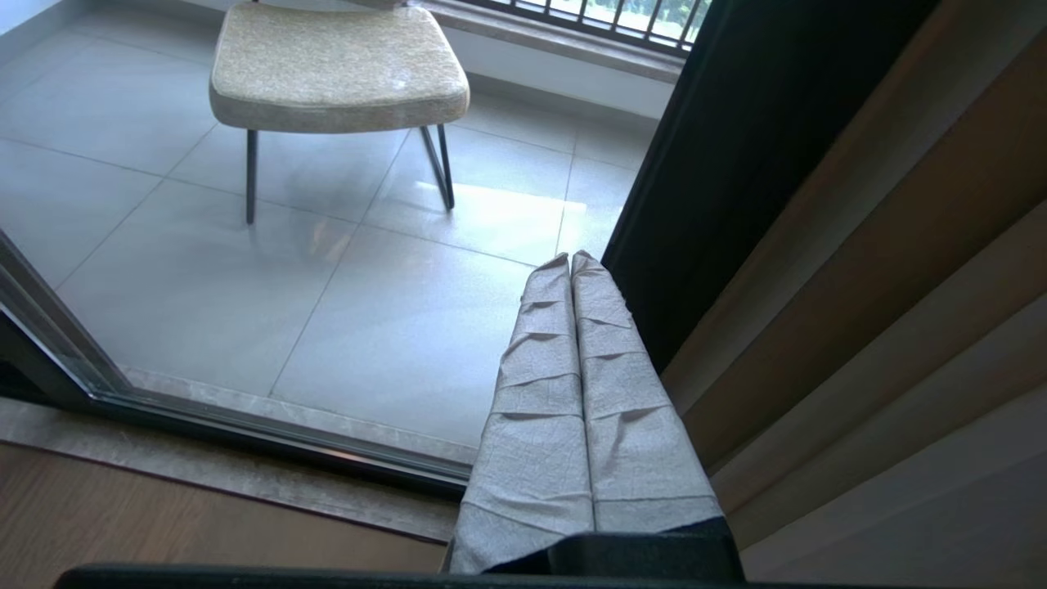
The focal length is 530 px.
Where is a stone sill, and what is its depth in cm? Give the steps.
Position in the image: (204, 475)
Edge pixels: (220, 490), (229, 450)
Apparent span = √((229 - 220)² + (490 - 450)²) = 41 px
Actual span ≈ 8.3 cm
Distance from the camera = focal length · actual span / apparent span = 530 · 8.3 / 41 = 107.3 cm
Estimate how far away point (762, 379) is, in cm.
52.1
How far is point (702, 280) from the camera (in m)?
0.550
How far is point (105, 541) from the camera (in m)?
1.005
